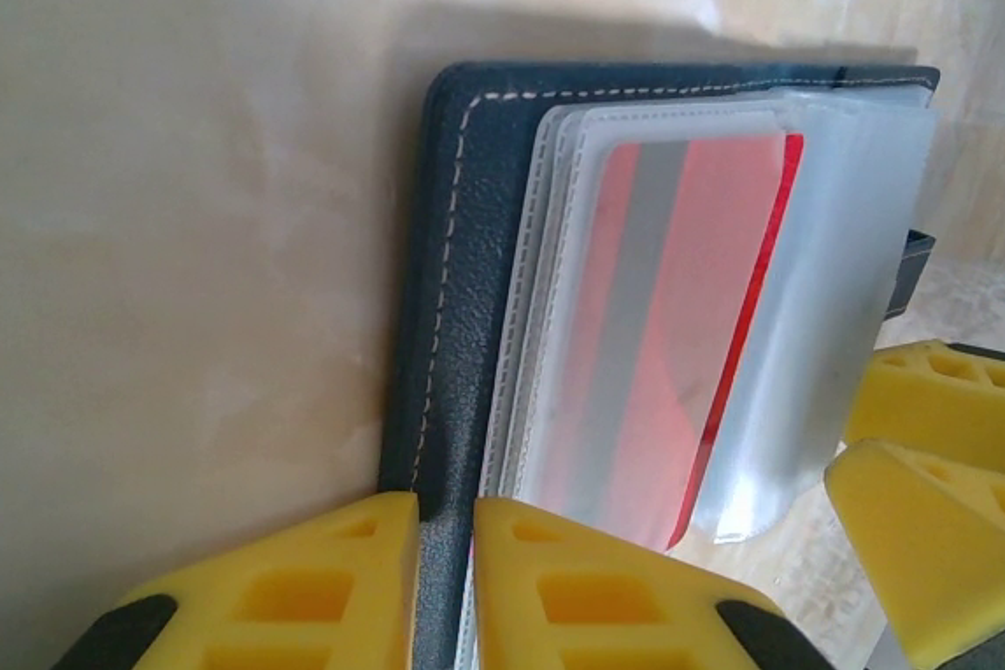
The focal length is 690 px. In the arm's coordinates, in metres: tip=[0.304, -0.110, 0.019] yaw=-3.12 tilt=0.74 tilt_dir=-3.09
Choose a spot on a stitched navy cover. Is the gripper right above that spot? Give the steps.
Stitched navy cover: pixel (484, 107)
Going straight down, the gripper lands at: (446, 527)
Gap right in the picture ≈ 0.003 m
Gap up in the picture ≈ 0.057 m
Picture right, in the arm's axes = (cos(yaw), sin(yaw)) = (cos(-3.12), sin(-3.12)) = (-1.000, -0.022)
Picture up, in the arm's axes = (-sin(yaw), cos(yaw)) = (0.022, -1.000)
Move = gap right · picture right + gap up · picture up = 0.003 · (-1.000, -0.022) + 0.057 · (0.022, -1.000) = (-0.002, -0.057) m
Goal = tip + move = (0.304, -0.110) + (-0.002, -0.057) = (0.302, -0.167) m
Length of the move = √((-0.002)² + (-0.057)²) = 0.057 m
Lined up (within 0.02 m)? 0.057 ≥ 0.02, so no
